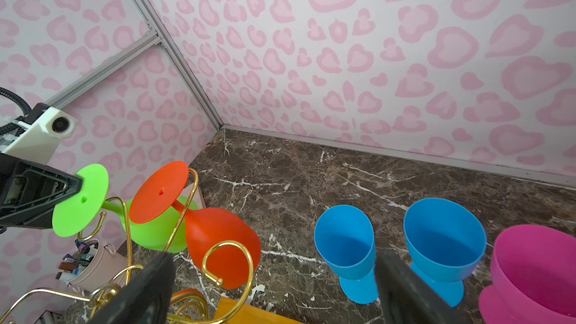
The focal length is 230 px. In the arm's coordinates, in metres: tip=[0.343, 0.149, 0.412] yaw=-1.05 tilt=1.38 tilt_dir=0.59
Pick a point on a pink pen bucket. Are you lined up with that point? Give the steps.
Pink pen bucket: at (548, 294)
Spot straight below the gripper: below the picture
Offset right in the picture ≈ 0.224 m
Offset up in the picture ≈ 0.056 m
Picture right, in the arm's axes = (cos(yaw), sin(yaw)) = (cos(-1.05), sin(-1.05)) = (0.498, -0.867)
Picture up, in the arm's axes = (-sin(yaw), cos(yaw)) = (0.867, 0.498)
Move = offset right · picture right + offset up · picture up = 0.224 · (0.498, -0.867) + 0.056 · (0.867, 0.498) = (0.160, -0.166) m
Target = tip + move = (0.343, 0.149) + (0.160, -0.166) = (0.503, -0.017) m
Distance to move = √(0.160² + (-0.166)²) = 0.231 m
Lined up (within 0.02 m)? 0.231 ≥ 0.02, so no
